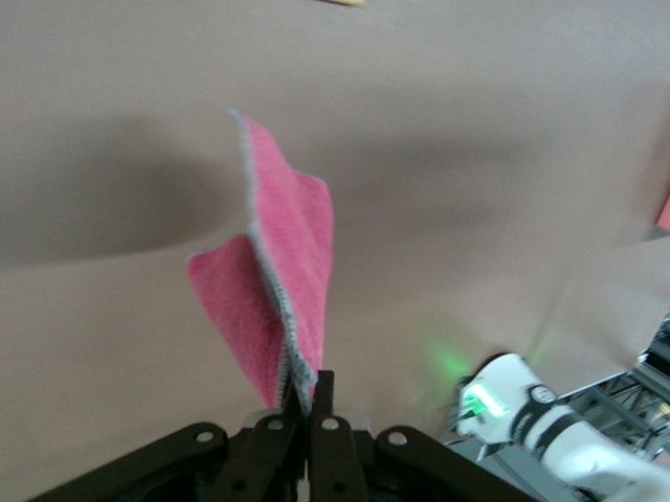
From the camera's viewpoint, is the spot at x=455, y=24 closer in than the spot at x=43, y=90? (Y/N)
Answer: N.
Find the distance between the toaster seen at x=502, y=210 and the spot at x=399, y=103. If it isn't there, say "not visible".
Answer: not visible
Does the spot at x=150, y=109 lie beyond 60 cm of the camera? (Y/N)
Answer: N.
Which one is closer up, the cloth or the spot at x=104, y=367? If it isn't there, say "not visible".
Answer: Pretty sure it's the cloth.
